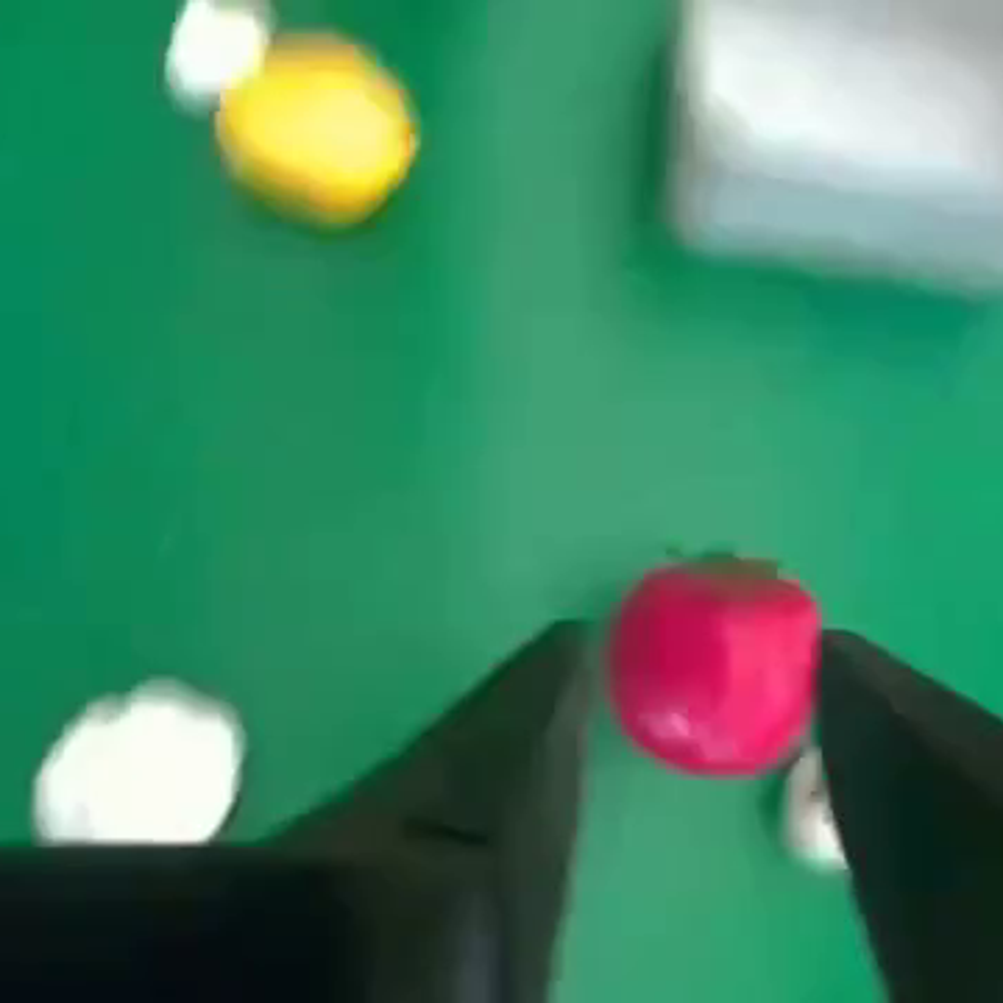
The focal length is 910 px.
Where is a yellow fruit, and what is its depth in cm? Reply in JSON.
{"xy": [316, 123], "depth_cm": 32.2}
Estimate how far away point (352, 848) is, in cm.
5.7
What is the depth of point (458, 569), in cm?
34.2
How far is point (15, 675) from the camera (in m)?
0.307
